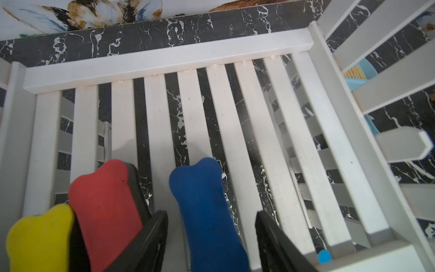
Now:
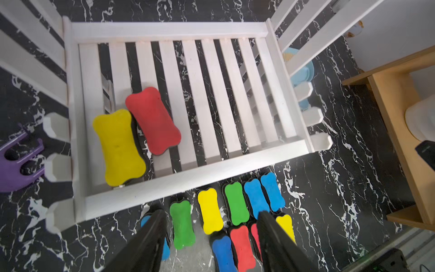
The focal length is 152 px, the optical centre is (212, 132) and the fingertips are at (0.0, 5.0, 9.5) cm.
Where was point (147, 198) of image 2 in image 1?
out of view
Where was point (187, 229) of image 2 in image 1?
out of view
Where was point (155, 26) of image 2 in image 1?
[139, 57]
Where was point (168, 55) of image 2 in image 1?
[156, 97]
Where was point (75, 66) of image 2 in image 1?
[19, 129]
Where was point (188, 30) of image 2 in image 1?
[187, 56]
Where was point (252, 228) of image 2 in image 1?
out of view
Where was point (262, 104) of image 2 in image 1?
[313, 169]
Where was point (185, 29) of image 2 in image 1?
[183, 55]
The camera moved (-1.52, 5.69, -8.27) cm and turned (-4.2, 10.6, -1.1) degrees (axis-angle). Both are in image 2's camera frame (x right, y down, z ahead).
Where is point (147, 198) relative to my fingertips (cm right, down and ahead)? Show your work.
Same point in image 1: out of view, so can't triangulate
Depth ≈ 15.5 cm
Right of the camera ≈ -6.6 cm
Down from the camera ≈ 6.2 cm
Offset = (right, down, depth) − fingertips = (-6.6, 6.2, 15.5) − (0.0, 5.0, 9.5) = (-6.6, 1.2, 6.0) cm
Between the fingers? no
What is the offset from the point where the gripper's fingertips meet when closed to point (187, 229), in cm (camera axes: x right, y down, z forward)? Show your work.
Same point in image 1: out of view, so can't triangulate
Depth ≈ 26.8 cm
Right of the camera ≈ -4.4 cm
Down from the camera ≈ 15.9 cm
Offset = (right, down, depth) − fingertips = (-4.4, 15.9, 26.8) − (0.0, 5.0, 9.5) = (-4.4, 10.9, 17.3) cm
Between the fingers? no
